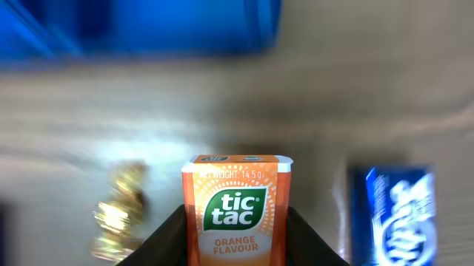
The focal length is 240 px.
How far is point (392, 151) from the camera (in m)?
0.170
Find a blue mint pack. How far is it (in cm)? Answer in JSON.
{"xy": [392, 191], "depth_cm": 14.2}
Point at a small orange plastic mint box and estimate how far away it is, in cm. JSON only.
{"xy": [235, 185], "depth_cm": 6.9}
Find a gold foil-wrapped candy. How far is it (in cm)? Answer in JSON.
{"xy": [119, 213], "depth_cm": 15.2}
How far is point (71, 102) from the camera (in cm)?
15.5
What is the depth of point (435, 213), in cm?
17.0
